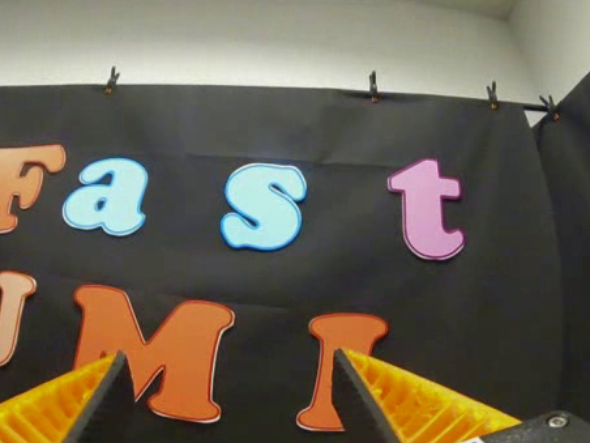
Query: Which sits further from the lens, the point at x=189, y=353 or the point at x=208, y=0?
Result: The point at x=208, y=0.
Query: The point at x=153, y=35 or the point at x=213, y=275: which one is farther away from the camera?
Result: The point at x=153, y=35.
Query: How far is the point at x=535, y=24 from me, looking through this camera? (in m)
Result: Roughly 2.02 meters.
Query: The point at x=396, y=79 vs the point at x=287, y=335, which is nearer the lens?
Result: The point at x=287, y=335.
